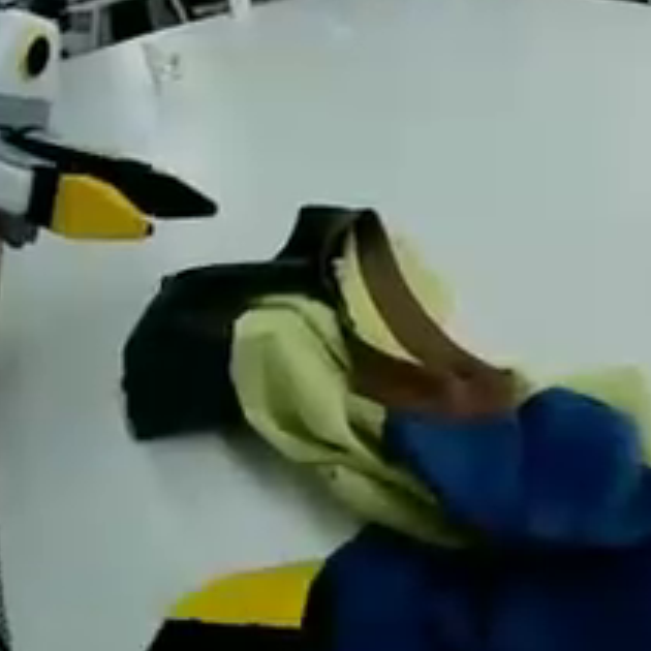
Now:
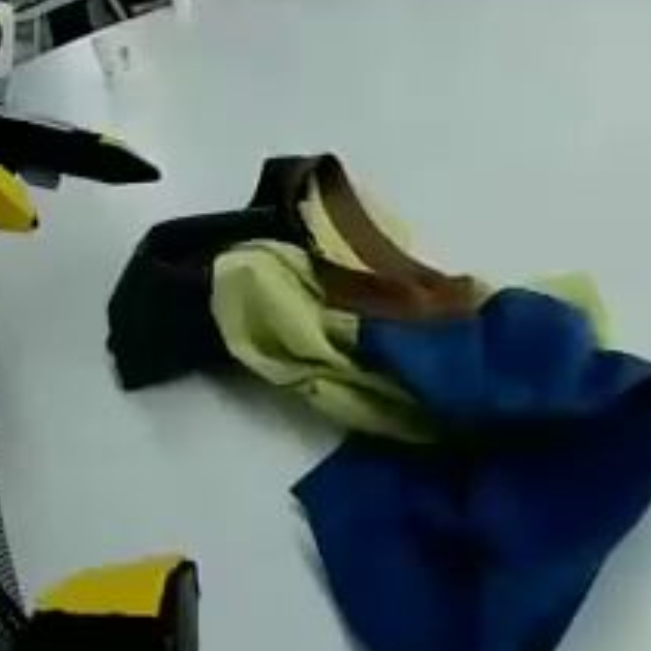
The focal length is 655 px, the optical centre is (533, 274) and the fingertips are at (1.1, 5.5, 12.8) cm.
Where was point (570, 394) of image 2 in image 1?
[613, 520]
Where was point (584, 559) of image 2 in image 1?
out of view
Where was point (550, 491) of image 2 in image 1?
[581, 624]
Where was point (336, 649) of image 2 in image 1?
out of view
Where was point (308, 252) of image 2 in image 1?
[338, 318]
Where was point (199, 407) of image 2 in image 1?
[211, 469]
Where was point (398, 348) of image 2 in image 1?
[427, 449]
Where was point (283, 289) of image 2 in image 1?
[308, 362]
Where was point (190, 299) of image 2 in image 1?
[209, 357]
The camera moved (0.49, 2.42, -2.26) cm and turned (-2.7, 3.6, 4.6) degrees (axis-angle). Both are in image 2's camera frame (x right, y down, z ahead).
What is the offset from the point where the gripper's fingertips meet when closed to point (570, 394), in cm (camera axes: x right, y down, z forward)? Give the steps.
Match in image 1: (613, 520)
Lens distortion: too large to triangulate
Estimated depth ~ 21.1 cm
Right of the camera = (x - centre x) * depth / focal length = (570 - 533) * 21.1 / 655 = 1.2 cm
Down from the camera = (y - centre y) * depth / focal length = (394 - 274) * 21.1 / 655 = 3.9 cm
Offset = (right, down, depth) - fingertips = (1.2, 3.9, 21.1) - (1.1, 5.5, 12.8) = (0.1, -1.6, 8.3) cm
Between the fingers? no
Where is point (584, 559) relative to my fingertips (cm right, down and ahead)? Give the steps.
Match in image 1: out of view, so can't triangulate
Estimated depth ~ 17.1 cm
Right of the camera ~ 1.4 cm
Down from the camera ~ 8.0 cm
Offset = (right, down, depth) - fingertips = (1.4, 8.0, 17.1) - (1.1, 5.5, 12.8) = (0.3, 2.5, 4.3) cm
Between the fingers? no
